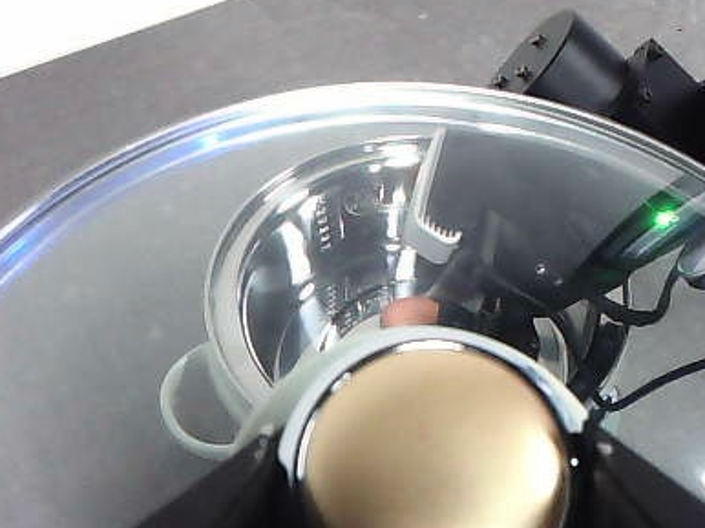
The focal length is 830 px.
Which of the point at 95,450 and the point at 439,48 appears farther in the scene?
the point at 439,48

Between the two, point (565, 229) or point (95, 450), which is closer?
point (565, 229)

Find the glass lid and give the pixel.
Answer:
(92,375)

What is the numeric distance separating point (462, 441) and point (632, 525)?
2.5 cm

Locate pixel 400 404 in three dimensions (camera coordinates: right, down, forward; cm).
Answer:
(0.7, 1.9, 11.4)

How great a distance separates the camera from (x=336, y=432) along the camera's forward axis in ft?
0.372

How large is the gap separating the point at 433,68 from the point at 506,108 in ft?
1.956

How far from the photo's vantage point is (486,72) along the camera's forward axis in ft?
2.525

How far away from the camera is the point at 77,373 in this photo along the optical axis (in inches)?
19.57

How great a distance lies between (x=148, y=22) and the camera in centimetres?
82.5

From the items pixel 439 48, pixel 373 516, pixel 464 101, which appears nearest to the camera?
pixel 373 516

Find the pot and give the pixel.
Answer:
(194, 399)

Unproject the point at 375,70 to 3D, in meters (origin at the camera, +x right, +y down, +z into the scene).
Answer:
(0.022, -0.181, 0.780)

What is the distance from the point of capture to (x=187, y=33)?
32.65 inches

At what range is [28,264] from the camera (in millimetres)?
190

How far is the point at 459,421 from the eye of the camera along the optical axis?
0.369 feet

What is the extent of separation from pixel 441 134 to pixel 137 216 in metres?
0.075

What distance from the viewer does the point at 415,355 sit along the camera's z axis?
4.62 inches

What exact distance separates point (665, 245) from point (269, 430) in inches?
5.11
